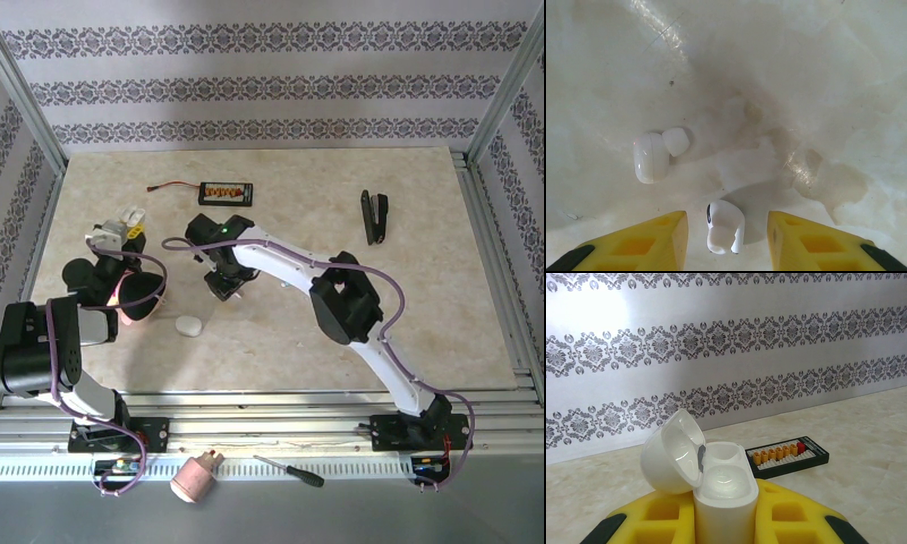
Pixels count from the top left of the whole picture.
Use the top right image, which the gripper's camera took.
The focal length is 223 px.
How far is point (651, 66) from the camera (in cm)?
8.9
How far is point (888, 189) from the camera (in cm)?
10.9
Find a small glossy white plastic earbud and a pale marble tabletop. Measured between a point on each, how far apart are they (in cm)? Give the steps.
Small glossy white plastic earbud: pixel (726, 226), depth ≈ 10.4 cm
Pale marble tabletop: pixel (817, 84), depth ≈ 9.3 cm
Difference across the image ≈ 7.5 cm
Depth difference = 10.4 - 9.3 = 1.1 cm
Distance = √(difference across the image² + depth difference²) = √(7.5² + 1.1²) = 7.6 cm
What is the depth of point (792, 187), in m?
0.11
